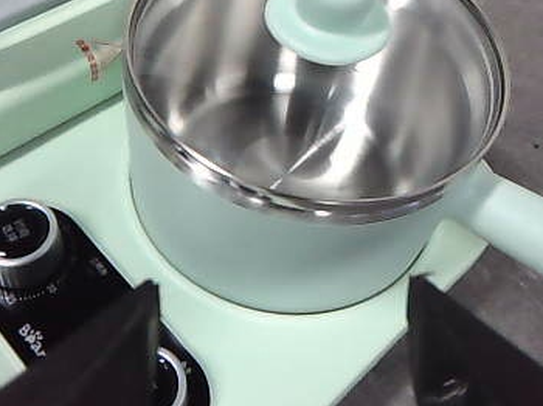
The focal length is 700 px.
In this image, the surface at (x=495, y=17) is behind the surface at (x=508, y=203) by roughly 25.1 cm.
From the viewpoint of this photo, the surface at (x=402, y=380) is 36.5 cm away.
Measured from the camera, the surface at (x=207, y=385) is 29.2 cm away.
The z-distance from the camera to the surface at (x=171, y=250) is 31.0 cm.
The Euclidean distance from the surface at (x=508, y=203) to the surface at (x=402, y=380) measures 12.3 cm.
The surface at (x=331, y=337) appears at a camera distance of 31.2 cm.
Straight-line distance, the surface at (x=331, y=337) to the surface at (x=33, y=182): 15.6 cm.
